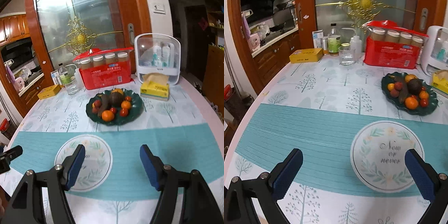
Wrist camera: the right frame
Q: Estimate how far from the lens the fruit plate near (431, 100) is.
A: About 35.8 centimetres from the camera.
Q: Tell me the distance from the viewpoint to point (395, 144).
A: Approximately 28.8 centimetres.
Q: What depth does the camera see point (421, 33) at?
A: The camera is 38.3 centimetres from point (421, 33).
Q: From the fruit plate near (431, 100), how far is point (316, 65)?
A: Roughly 56.4 centimetres in a straight line.
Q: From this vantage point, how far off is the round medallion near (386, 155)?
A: Around 27.1 centimetres.
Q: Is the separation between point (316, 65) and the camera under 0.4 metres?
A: No.
